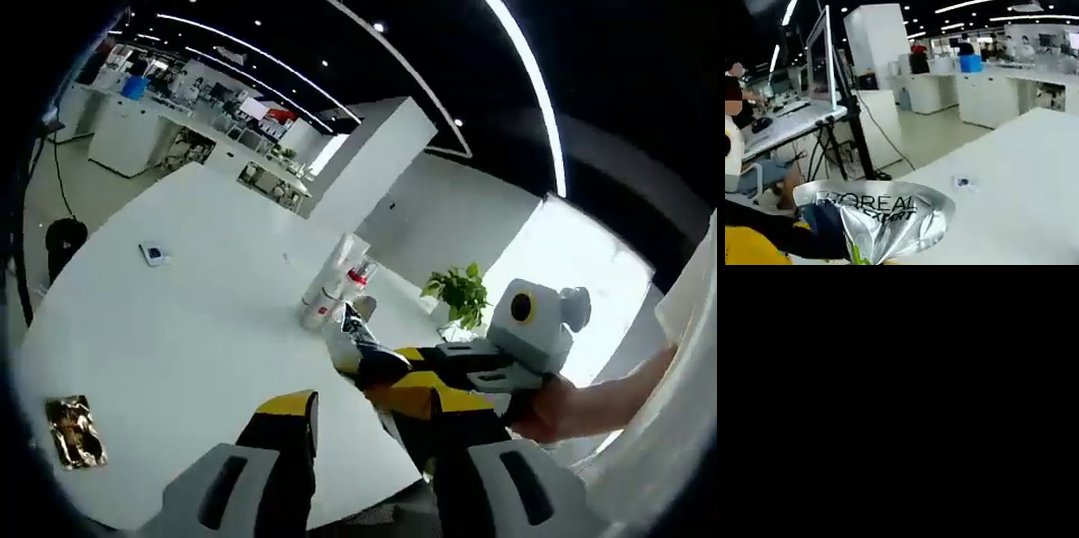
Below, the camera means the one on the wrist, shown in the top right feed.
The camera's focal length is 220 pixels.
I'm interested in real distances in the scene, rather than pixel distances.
Input: Please determine how far apart the spot at pixel (983, 134) and the spot at pixel (751, 146) are.
Output: 2.68 m
Input: From where the camera stands, is the spot at pixel (1023, 103) or the spot at pixel (897, 29) closer?
Output: the spot at pixel (1023, 103)
Input: The spot at pixel (822, 27) and the spot at pixel (983, 134): how much farther off is the second one?
Output: 2.25 m
